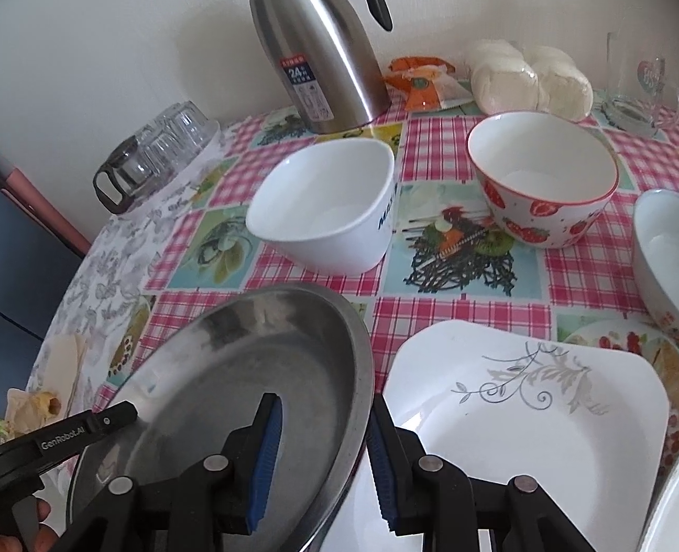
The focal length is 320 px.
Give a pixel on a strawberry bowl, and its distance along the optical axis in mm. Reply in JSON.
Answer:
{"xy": [543, 184], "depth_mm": 220}

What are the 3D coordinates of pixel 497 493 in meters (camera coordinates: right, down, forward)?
(0.044, 0.055, 0.063)

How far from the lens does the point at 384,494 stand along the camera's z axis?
7.2cm

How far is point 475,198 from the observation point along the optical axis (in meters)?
0.252

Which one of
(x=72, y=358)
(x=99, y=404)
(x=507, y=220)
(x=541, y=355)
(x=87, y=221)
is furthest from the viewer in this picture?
(x=87, y=221)

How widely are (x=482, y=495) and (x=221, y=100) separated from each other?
705 mm

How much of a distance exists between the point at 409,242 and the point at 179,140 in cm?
46.5

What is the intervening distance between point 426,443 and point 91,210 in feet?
4.630

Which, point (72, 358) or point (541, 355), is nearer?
point (541, 355)

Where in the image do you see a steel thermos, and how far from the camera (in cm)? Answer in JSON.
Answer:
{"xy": [313, 48], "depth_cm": 30.1}

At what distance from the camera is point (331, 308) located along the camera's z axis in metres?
0.177

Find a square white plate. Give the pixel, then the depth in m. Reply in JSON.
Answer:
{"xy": [512, 431], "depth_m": 0.142}

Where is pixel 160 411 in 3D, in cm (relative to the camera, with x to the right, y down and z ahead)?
(-14.5, 10.6, 21.3)

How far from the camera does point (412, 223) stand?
0.258 meters

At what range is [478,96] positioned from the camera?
29.3 centimetres

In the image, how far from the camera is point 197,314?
0.934 feet

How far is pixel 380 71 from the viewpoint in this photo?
366mm

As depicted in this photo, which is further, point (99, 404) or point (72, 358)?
point (72, 358)

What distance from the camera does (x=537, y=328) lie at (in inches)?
6.82
